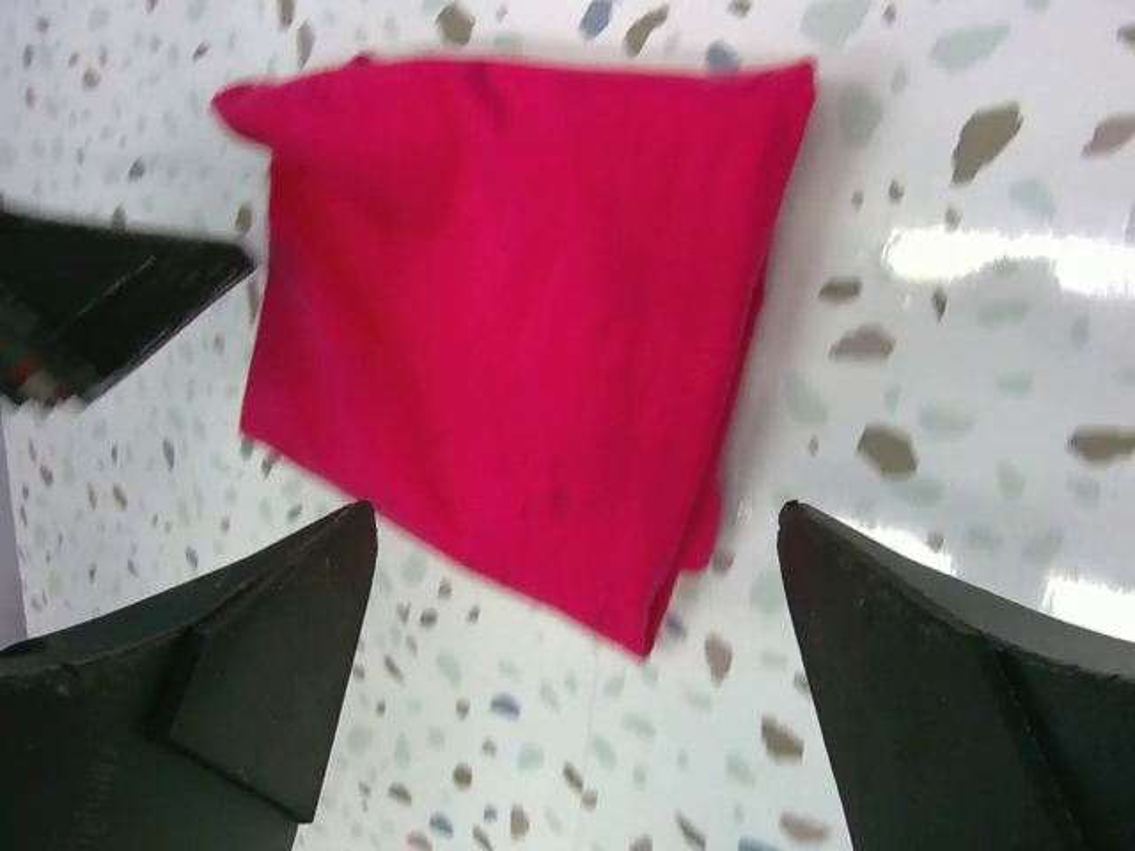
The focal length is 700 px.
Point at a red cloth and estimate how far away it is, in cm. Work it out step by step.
Pixel: (518, 252)
Opposite edges: (507, 585), (514, 64)
Size in pixels = sqrt((514 - 507)^2 + (585 - 64)^2) = 521 px
Actual size ≈ 21.4 cm
Distance from the camera = focal length * actual size / size in pixels = 700 * 21.4 / 521 = 28.8 cm
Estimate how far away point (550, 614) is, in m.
0.33
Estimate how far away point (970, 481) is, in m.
0.23
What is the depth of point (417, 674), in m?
0.38
